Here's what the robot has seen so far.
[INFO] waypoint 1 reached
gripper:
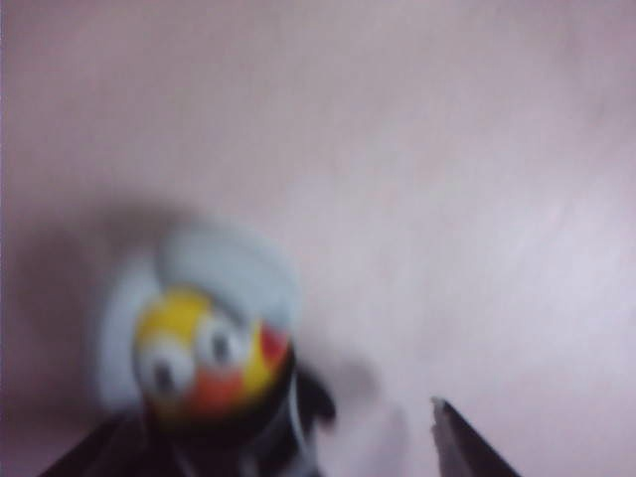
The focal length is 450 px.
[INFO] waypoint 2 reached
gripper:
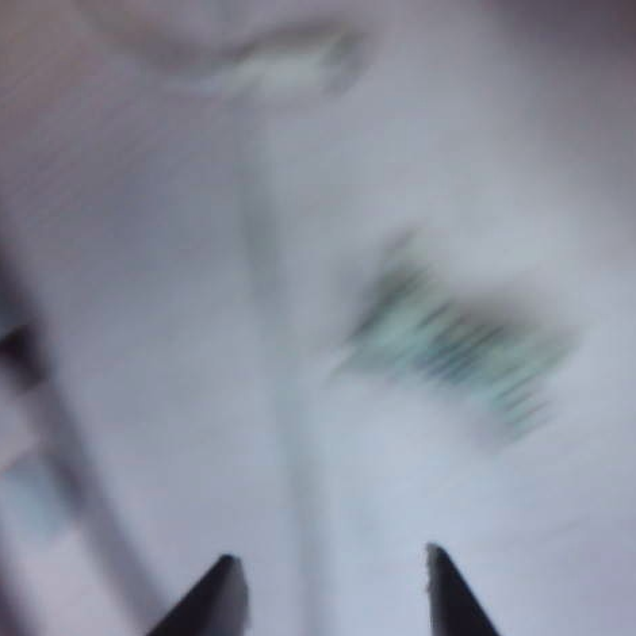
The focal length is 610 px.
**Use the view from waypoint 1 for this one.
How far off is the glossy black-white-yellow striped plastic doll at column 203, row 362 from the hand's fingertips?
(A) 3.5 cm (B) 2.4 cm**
B

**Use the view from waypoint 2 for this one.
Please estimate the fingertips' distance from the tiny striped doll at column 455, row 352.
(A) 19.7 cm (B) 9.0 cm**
B

